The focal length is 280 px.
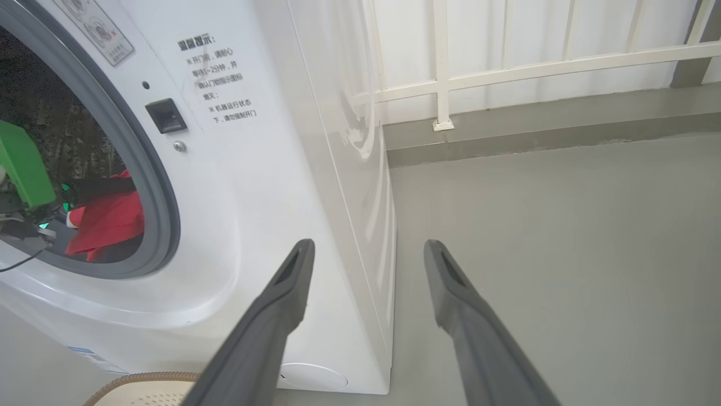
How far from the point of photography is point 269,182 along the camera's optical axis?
0.18 meters

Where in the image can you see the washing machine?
[253, 185]

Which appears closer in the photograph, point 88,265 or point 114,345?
point 88,265

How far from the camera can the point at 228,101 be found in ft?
0.49

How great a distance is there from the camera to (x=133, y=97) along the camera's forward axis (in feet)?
0.57

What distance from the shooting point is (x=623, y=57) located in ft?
2.41

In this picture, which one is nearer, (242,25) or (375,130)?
(242,25)

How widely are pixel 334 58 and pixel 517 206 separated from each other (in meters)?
0.61

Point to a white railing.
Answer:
(507, 67)

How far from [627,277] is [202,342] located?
683 mm

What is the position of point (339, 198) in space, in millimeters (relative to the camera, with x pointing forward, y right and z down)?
(230, -18, -5)

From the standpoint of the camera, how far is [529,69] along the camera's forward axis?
0.78 m

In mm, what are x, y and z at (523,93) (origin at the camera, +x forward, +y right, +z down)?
(899, 537, -371)

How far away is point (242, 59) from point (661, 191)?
0.91 metres

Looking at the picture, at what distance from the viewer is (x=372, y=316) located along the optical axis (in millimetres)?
313

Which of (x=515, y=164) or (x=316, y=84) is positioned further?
(x=515, y=164)

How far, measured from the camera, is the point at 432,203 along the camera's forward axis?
738 mm

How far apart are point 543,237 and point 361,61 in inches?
20.31

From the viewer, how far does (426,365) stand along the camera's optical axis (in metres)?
0.42
